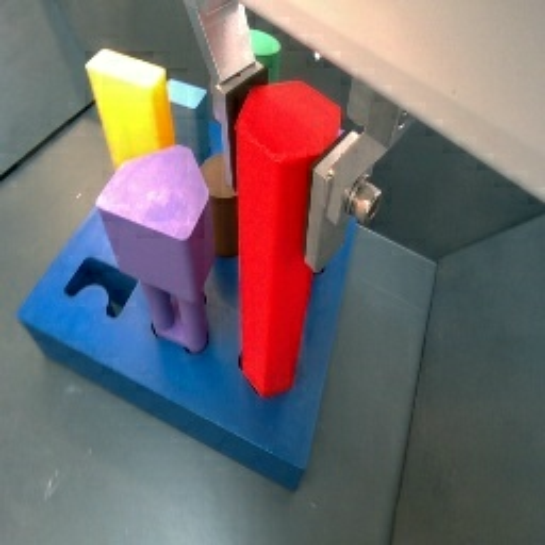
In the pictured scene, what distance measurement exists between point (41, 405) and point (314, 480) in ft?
0.728

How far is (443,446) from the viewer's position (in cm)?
24.3

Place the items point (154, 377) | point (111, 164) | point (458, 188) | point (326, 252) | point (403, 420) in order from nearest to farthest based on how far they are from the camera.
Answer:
point (326, 252) → point (154, 377) → point (403, 420) → point (458, 188) → point (111, 164)

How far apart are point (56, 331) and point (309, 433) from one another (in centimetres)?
19.1

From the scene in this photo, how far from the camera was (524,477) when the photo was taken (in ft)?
0.653

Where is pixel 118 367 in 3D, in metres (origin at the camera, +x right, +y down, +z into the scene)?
(-0.104, 0.050, 0.232)

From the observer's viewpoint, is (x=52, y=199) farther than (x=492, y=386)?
Yes

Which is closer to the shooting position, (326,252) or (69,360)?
(326,252)

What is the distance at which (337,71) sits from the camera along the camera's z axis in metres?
0.333

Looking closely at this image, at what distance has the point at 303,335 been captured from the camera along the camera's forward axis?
0.830 feet

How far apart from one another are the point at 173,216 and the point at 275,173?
7.1 cm

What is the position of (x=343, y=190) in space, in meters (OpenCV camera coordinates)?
(0.026, -0.020, 0.110)

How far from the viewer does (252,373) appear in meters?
0.213

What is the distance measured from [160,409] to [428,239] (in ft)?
0.964

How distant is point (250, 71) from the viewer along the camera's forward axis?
138mm

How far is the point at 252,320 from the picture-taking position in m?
0.179

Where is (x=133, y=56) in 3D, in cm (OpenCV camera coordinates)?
(-17.4, -21.2, 43.0)

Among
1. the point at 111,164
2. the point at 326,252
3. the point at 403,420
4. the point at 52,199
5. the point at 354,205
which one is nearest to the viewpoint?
the point at 354,205

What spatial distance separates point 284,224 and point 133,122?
167mm

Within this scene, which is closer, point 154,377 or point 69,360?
point 154,377

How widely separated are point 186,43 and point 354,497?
0.397 meters

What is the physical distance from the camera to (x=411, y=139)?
325 millimetres

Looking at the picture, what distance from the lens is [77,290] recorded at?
0.902 feet
